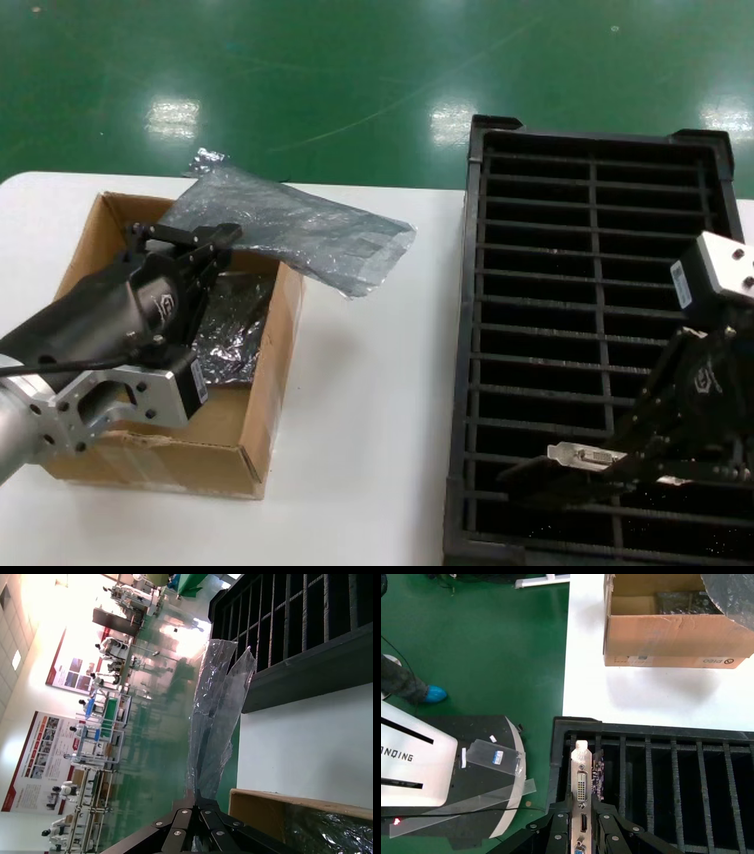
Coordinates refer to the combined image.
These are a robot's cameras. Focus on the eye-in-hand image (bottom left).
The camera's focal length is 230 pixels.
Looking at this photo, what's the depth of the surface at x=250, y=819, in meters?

about 0.414 meters

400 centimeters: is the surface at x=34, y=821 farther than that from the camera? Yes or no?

yes

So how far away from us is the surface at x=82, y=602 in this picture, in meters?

about 6.867 meters

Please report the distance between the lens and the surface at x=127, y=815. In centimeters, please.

about 437.4 centimeters

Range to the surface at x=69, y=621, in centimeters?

about 684.7 centimeters

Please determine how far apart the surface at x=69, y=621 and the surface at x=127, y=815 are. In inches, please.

about 230.1 inches

